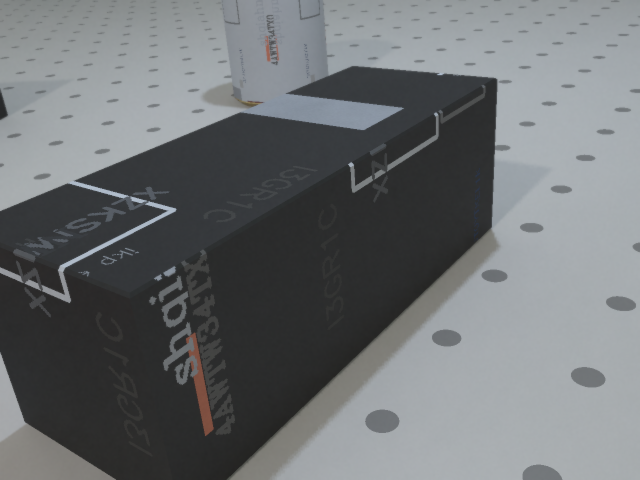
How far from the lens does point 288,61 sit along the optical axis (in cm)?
48.7

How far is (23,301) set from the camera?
0.176m

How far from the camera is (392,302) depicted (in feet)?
0.793

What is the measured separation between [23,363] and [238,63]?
0.347 meters

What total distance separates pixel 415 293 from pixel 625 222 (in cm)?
11.2

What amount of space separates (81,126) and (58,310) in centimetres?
36.8

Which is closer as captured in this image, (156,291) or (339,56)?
(156,291)

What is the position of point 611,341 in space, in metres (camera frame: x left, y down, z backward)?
(-0.096, 0.033, -0.226)

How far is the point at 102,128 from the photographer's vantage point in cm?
49.3

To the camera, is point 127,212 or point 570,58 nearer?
point 127,212

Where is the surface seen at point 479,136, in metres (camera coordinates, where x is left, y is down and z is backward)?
(-0.063, -0.041, -0.273)

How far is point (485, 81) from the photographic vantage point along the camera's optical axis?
271 millimetres

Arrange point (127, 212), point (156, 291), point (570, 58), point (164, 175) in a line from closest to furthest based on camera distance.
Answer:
point (156, 291) → point (127, 212) → point (164, 175) → point (570, 58)

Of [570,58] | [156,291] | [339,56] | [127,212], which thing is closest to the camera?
[156,291]

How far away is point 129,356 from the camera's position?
0.154 meters

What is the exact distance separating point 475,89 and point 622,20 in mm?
523

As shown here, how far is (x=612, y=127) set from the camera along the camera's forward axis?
1.351 feet

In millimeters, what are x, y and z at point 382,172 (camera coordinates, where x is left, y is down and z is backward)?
(-20, -21, -217)

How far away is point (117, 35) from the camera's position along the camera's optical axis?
85.0cm

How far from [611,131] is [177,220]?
31.7 cm

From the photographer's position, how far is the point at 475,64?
0.577 m

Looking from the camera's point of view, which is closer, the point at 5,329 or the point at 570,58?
the point at 5,329
